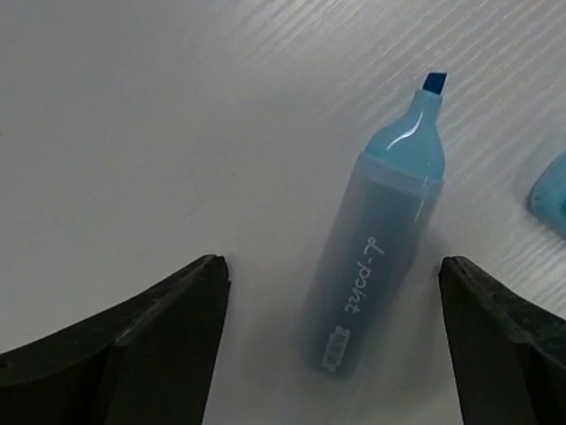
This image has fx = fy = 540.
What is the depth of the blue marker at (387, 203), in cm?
14.3
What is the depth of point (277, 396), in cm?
15.6
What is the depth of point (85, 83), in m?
0.142
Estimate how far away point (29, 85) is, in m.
0.142
